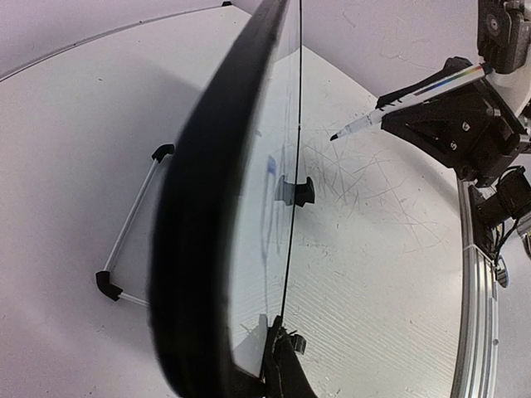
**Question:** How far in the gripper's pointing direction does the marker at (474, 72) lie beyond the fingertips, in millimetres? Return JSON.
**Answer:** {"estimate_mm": 108}

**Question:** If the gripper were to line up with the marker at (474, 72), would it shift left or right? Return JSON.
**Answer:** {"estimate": "right"}

